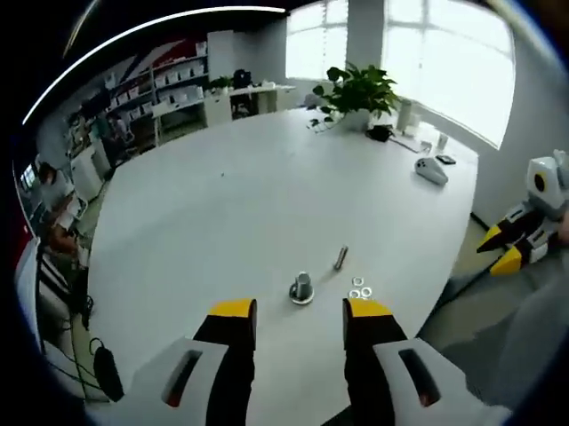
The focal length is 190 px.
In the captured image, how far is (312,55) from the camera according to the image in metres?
2.590

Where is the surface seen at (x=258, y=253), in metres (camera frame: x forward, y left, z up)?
(0.328, 0.068, -0.067)

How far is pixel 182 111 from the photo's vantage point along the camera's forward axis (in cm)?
352.7

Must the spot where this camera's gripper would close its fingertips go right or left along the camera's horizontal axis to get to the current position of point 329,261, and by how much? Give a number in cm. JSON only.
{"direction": "right", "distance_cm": 6.0}

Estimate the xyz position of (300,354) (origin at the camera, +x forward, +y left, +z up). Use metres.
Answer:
(0.206, -0.006, -0.189)

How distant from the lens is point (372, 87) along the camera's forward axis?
0.660 meters

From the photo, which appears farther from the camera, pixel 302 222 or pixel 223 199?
pixel 223 199

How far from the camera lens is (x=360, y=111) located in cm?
79.0

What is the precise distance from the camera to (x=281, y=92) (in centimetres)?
282.2

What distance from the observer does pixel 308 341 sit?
22.1 centimetres

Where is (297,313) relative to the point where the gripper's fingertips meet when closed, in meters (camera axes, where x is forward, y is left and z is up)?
(0.127, -0.004, -0.093)

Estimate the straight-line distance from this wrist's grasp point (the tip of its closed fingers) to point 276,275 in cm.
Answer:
18.2

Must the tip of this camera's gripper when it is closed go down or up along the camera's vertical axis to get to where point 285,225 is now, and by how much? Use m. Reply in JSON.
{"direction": "up", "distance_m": 0.031}

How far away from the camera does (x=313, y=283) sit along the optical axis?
0.288 m

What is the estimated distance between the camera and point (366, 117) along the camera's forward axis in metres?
0.803

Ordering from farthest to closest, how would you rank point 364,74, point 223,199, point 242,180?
point 364,74
point 242,180
point 223,199

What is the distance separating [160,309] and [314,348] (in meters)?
0.258

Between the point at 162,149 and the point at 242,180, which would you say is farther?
the point at 162,149

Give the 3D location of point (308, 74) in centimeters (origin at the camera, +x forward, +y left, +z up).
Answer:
(292.8, -24.9, 277.4)

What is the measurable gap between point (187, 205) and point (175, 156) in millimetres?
391

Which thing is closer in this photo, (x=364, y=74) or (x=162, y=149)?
(x=364, y=74)

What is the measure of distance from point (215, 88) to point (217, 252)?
11.144 ft

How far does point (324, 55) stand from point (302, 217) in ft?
11.741

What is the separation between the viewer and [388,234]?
1.191 ft

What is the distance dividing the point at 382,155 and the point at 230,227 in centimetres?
60.3

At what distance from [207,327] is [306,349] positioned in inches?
8.04

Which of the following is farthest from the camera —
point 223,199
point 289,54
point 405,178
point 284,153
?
point 289,54
